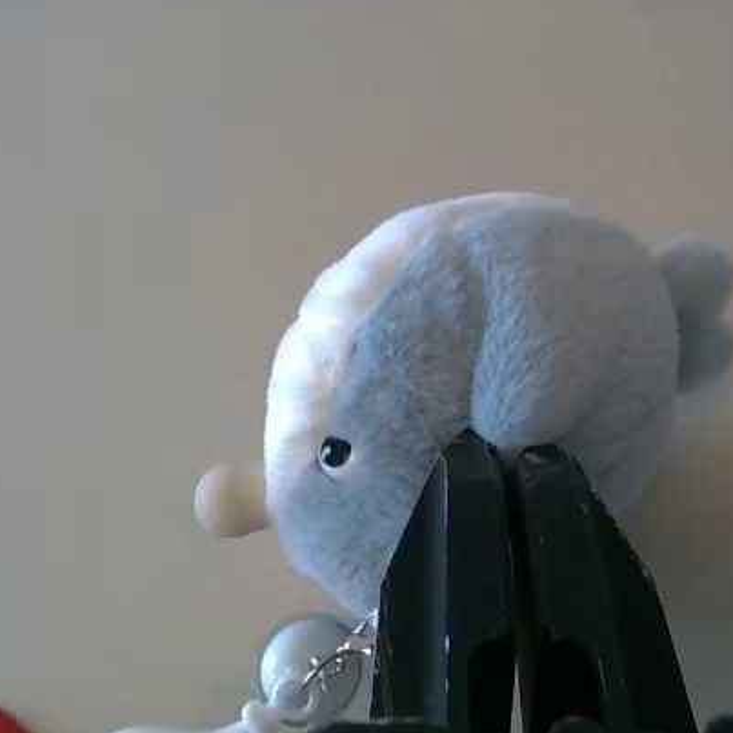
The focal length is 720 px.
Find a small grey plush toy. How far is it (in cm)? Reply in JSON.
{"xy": [512, 317], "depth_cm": 11.3}
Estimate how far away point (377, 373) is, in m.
0.116
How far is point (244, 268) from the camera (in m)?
0.206
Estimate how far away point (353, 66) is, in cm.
24.1
